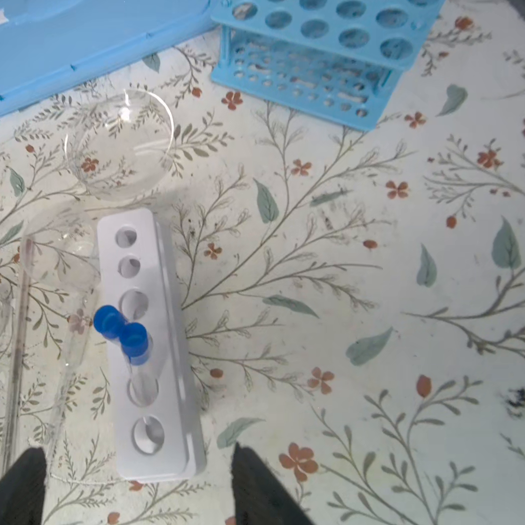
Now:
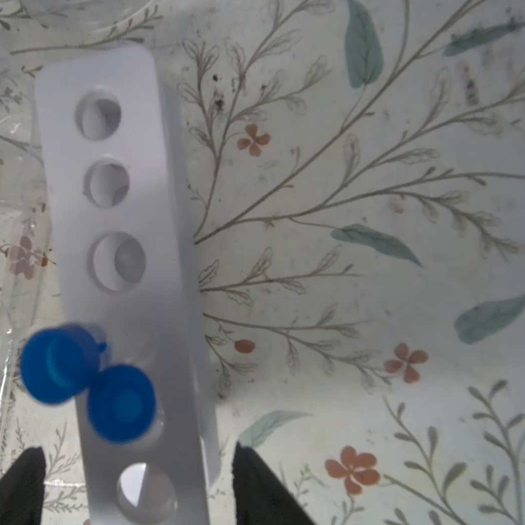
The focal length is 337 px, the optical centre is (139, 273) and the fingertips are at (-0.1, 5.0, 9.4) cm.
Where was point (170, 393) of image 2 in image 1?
[165, 381]
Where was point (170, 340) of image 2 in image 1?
[165, 353]
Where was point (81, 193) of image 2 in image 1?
[116, 271]
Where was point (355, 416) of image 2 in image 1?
[294, 419]
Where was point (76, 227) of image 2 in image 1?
[114, 288]
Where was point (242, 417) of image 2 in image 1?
[218, 423]
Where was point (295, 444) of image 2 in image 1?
[256, 443]
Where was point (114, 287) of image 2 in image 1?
[132, 319]
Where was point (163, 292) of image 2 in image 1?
[159, 322]
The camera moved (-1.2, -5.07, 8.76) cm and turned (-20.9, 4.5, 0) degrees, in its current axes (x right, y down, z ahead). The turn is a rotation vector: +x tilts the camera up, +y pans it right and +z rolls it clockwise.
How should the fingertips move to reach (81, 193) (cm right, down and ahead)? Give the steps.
In image 1: (116, 271)
Lens distortion: small
Corrected for the turn = (116, 271) rotated by (20.9, -4.5, 0) degrees = (86, 141)
Shift in y = 141 − 193 = -52 px
Pixels from centre = 141 − 273 = -132 px
Depth = (focal length × move down − pixels from centre × move ahead) ÷ shift = (337 × (-5.07) − (-132) × 8.76) ÷ (-52) = (-1708.59 − (-1156.32)) ÷ (-52) = -552.27 ÷ (-52) = 10.6 cm
Right of the camera = (x − centre x) × depth ÷ focal length = (81 − 139) × 10.6 ÷ 337 = -1.8 cm
Down from the camera = (y − centre y) × depth ÷ focal length = (193 − 273) × 10.6 ÷ 337 = -2.5 cm
Offset = (right, down, depth) − fingertips = (-1.8, -2.5, 10.6) − (-0.1, 5.0, 9.4) = (-1.7, -7.5, 1.2) cm
Is that point where the fingertips would close? no
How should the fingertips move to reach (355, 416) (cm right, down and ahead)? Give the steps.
In image 1: (294, 419)
Lens distortion: small
Corrected for the turn = (294, 419) rotated by (20.9, -4.5, 0) degrees = (252, 286)
Shift in y = 286 − 416 = -130 px
Pixels from centre = 286 − 273 = 13 px
Depth = (focal length × move down − pixels from centre × move ahead) ÷ shift = (337 × (-5.07) − 13 × 8.76) ÷ (-130) = (-1708.59 − 113.88) ÷ (-130) = -1822.47 ÷ (-130) = 14.0 cm
Right of the camera ≈ 9.0 cm
Down from the camera ≈ 5.6 cm
Offset = (right, down, depth) − fingertips = (9.0, 5.6, 14.0) − (-0.1, 5.0, 9.4) = (9.1, 0.6, 4.6) cm
Is that point where the fingertips would close? no
